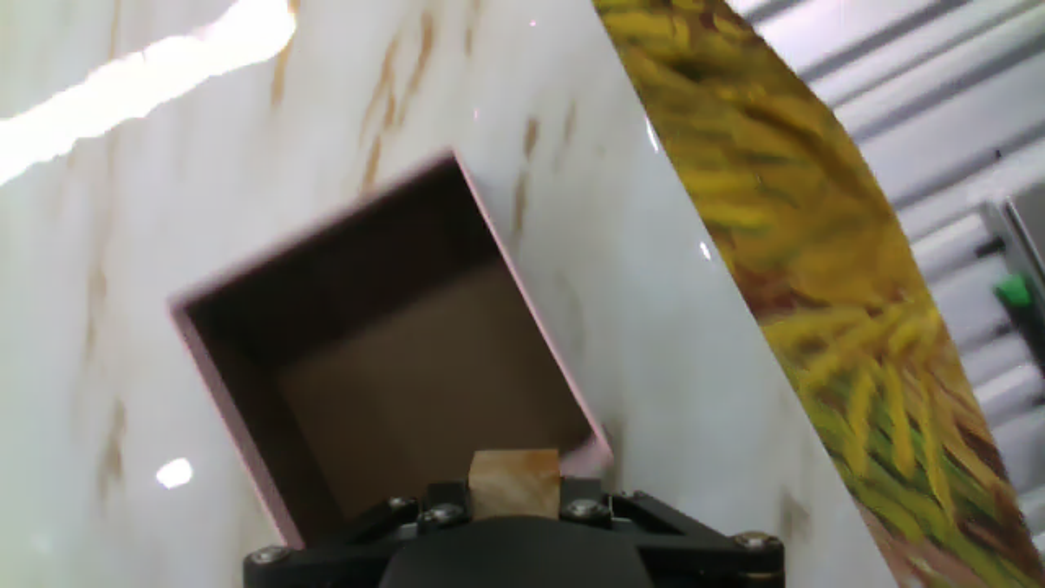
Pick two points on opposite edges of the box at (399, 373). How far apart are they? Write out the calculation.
True size ~ 15.3 cm
Opposite edges: (243, 455), (530, 306)
Apparent size = sqrt((530 - 243)**2 + (455 - 306)**2) = 323 px
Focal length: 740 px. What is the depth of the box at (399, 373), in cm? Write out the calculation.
Depth = focal length * true size / apparent size = 740 * 15.3 / 323 = 35.1 cm
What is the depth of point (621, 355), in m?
0.384
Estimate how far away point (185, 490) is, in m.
0.392
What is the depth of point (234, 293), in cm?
34.9
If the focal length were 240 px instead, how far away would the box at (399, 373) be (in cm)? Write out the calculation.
Depth = focal length * true size / apparent size = 240 * 15.3 / 323 = 11.4 cm
